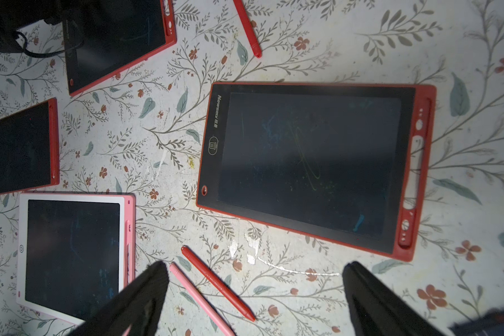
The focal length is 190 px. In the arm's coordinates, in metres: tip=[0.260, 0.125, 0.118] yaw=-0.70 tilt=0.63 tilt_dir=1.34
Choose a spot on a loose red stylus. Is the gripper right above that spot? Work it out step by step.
Loose red stylus: at (218, 283)
Spot straight below the gripper: (291, 226)
Gap right in the picture ≈ -0.085 m
Gap up in the picture ≈ -0.067 m
Picture right, in the arm's axes = (cos(yaw), sin(yaw)) = (cos(-0.70), sin(-0.70)) = (0.765, -0.644)
Picture up, in the arm's axes = (-sin(yaw), cos(yaw)) = (0.644, 0.765)
Move = gap right × picture right + gap up × picture up = -0.085 × (0.765, -0.644) + (-0.067) × (0.644, 0.765) = (-0.108, 0.003) m
Target = tip + move = (0.260, 0.125) + (-0.108, 0.003) = (0.152, 0.128) m
Distance to move = √((-0.108)² + 0.003²) = 0.108 m
Lined up (within 0.02 m)? 0.108 ≥ 0.02, so no
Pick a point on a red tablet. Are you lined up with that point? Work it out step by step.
Red tablet: at (309, 162)
Spot straight below the gripper: (291, 226)
Gap right in the picture ≈ 0.019 m
Gap up in the picture ≈ 0.061 m
Picture right, in the arm's axes = (cos(yaw), sin(yaw)) = (cos(-0.70), sin(-0.70)) = (0.765, -0.644)
Picture up, in the arm's axes = (-sin(yaw), cos(yaw)) = (0.644, 0.765)
Move = gap right × picture right + gap up × picture up = 0.019 × (0.765, -0.644) + 0.061 × (0.644, 0.765) = (0.054, 0.034) m
Target = tip + move = (0.260, 0.125) + (0.054, 0.034) = (0.314, 0.159) m
Distance to move = √(0.054² + 0.034²) = 0.064 m
Lined up (within 0.02 m)? 0.064 ≥ 0.02, so no
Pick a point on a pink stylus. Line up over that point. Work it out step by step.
Pink stylus: at (198, 297)
Spot straight below the gripper: (291, 226)
Gap right in the picture ≈ -0.112 m
Gap up in the picture ≈ -0.086 m
Picture right, in the arm's axes = (cos(yaw), sin(yaw)) = (cos(-0.70), sin(-0.70)) = (0.765, -0.644)
Picture up, in the arm's axes = (-sin(yaw), cos(yaw)) = (0.644, 0.765)
Move = gap right × picture right + gap up × picture up = -0.112 × (0.765, -0.644) + (-0.086) × (0.644, 0.765) = (-0.141, 0.006) m
Target = tip + move = (0.260, 0.125) + (-0.141, 0.006) = (0.119, 0.131) m
Distance to move = √((-0.141)² + 0.006²) = 0.141 m
Lined up already (within 0.02 m)? 0.141 ≥ 0.02, so no
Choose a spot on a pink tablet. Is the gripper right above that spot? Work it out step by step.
Pink tablet: at (71, 255)
Spot straight below the gripper: (291, 226)
Gap right in the picture ≈ -0.346 m
Gap up in the picture ≈ -0.068 m
Picture right, in the arm's axes = (cos(yaw), sin(yaw)) = (cos(-0.70), sin(-0.70)) = (0.765, -0.644)
Picture up, in the arm's axes = (-sin(yaw), cos(yaw)) = (0.644, 0.765)
Move = gap right × picture right + gap up × picture up = -0.346 × (0.765, -0.644) + (-0.068) × (0.644, 0.765) = (-0.308, 0.171) m
Target = tip + move = (0.260, 0.125) + (-0.308, 0.171) = (-0.048, 0.296) m
Distance to move = √((-0.308)² + 0.171²) = 0.352 m
Lined up (within 0.02 m)? 0.352 ≥ 0.02, so no
